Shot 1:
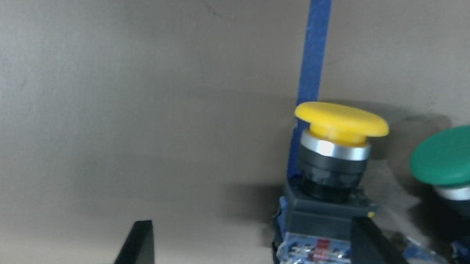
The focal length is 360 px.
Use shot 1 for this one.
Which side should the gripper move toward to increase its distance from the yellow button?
left

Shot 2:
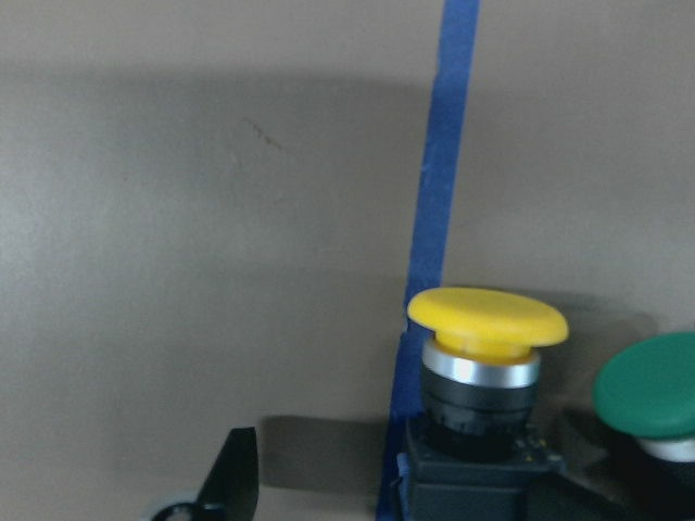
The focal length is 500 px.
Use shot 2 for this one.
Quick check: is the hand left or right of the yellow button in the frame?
left

